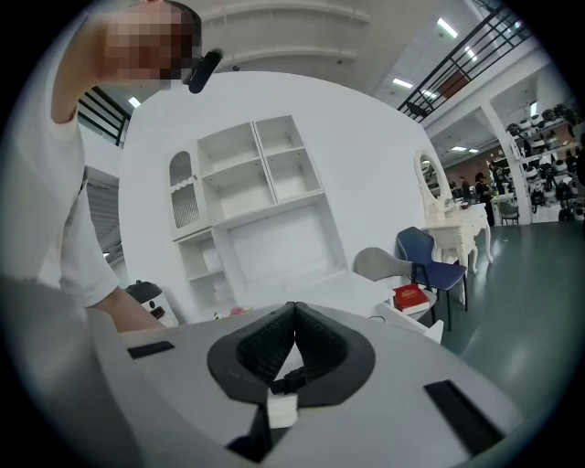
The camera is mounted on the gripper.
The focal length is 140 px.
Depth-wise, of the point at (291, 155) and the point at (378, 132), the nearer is the point at (291, 155).
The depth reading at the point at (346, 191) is 1.05 m.
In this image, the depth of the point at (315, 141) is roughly 1.04 m.
